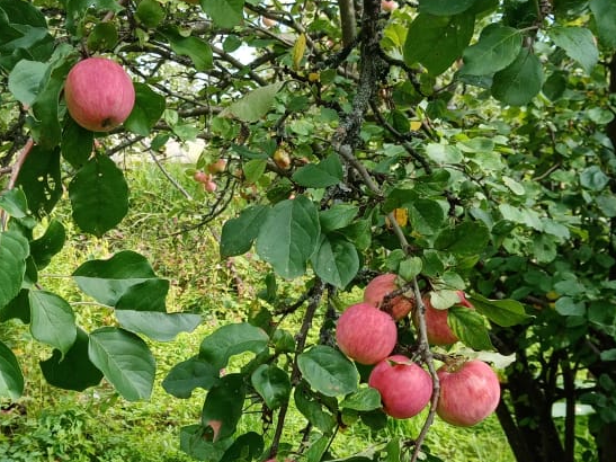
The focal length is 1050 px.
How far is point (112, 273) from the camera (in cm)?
89.9
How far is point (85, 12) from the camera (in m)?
0.979
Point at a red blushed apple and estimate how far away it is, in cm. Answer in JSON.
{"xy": [99, 95], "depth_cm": 95.9}
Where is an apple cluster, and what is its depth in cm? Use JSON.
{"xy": [401, 370], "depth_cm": 106.9}
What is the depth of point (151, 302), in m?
0.875
